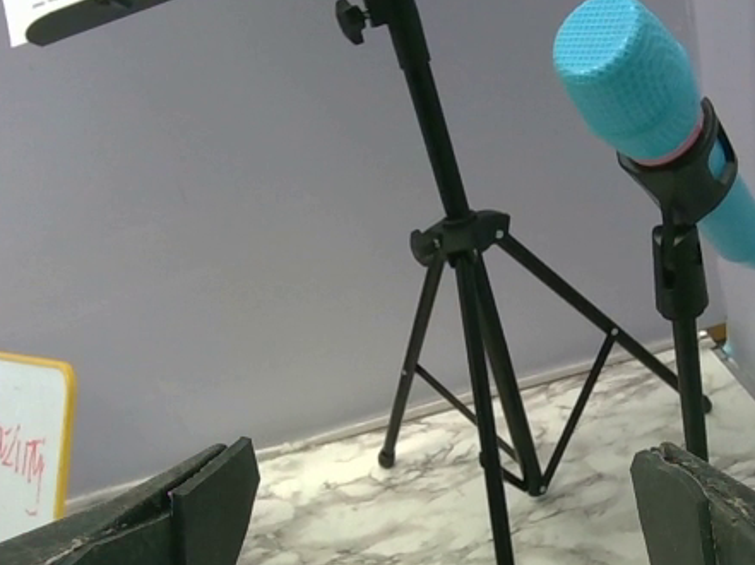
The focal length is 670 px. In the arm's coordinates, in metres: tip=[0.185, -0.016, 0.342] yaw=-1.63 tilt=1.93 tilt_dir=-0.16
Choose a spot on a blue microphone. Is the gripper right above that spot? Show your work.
Blue microphone: pixel (625, 72)
Where the gripper would land: below the image
Offset right in the image ≈ 0.076 m
Offset up in the image ≈ 0.133 m
Image right, in the arm's axes = (cos(yaw), sin(yaw)) = (cos(-1.63), sin(-1.63)) = (-0.059, -0.998)
Image up, in the arm's axes = (-sin(yaw), cos(yaw)) = (0.998, -0.059)
Move = offset right × image right + offset up × image up = 0.076 × (-0.059, -0.998) + 0.133 × (0.998, -0.059) = (0.128, -0.084) m
Goal = tip + move = (0.185, -0.016) + (0.128, -0.084) = (0.313, -0.100) m
Distance to move = √(0.128² + (-0.084)²) = 0.153 m
Lined up (within 0.02 m)? 0.153 ≥ 0.02, so no
